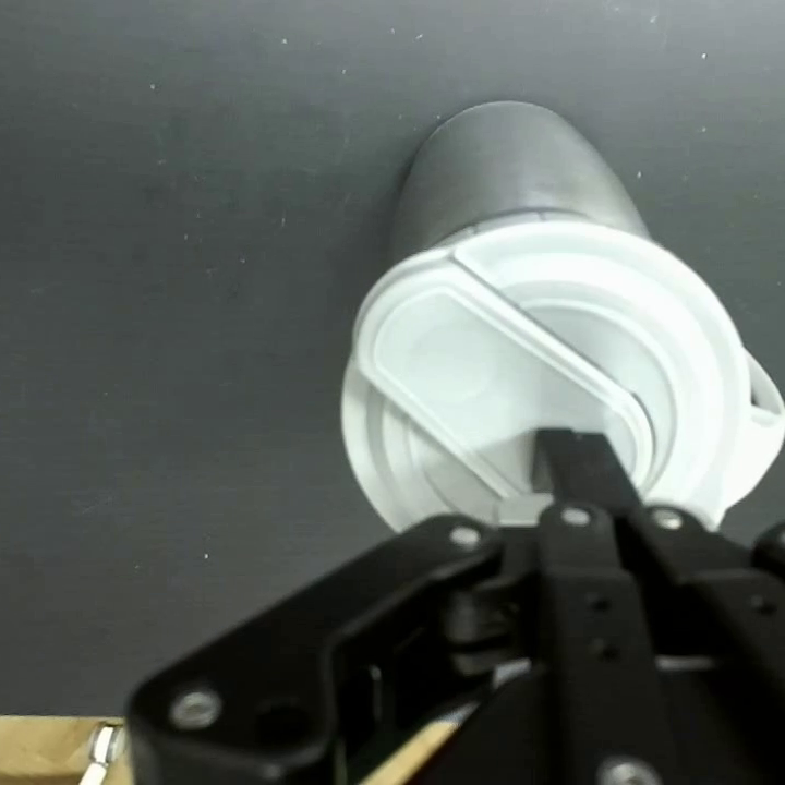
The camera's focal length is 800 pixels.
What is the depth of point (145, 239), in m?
0.401
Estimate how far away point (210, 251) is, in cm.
40.3
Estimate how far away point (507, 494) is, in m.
0.172
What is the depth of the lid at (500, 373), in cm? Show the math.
Actual span ≈ 8.7 cm
Edges: (346, 376), (748, 370)
Span in pixels = √((748 − 346)² + (376 − 370)²) = 402 px
Distance from the camera = focal length × actual span / span in pixels = 800 × 8.7 / 402 = 17.3 cm
